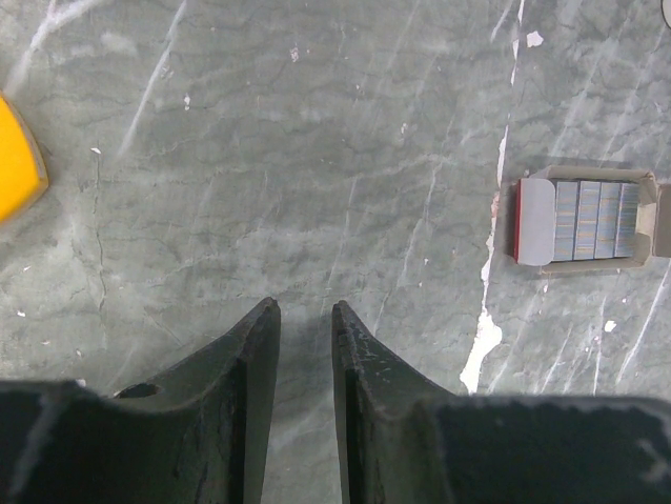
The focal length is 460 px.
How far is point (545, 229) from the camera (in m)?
0.185
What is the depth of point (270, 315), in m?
0.131
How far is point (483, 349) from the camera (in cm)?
19.4
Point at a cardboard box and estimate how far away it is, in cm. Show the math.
Pixel: (663, 199)
Endpoints: (601, 168), (601, 268)
Apparent size = 268 - 168 = 100 px
Actual size ≈ 4.6 cm
Depth = focal length * actual size / apparent size = 460 * 4.6 / 100 = 21.2 cm
